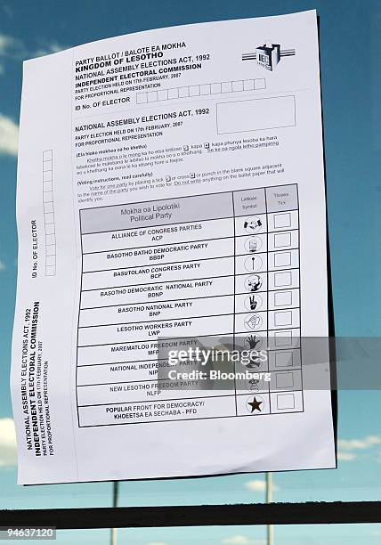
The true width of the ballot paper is 20.1 centimetres.
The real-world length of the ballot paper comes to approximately 30.0 centimetres.
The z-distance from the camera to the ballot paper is 84.2 centimetres.
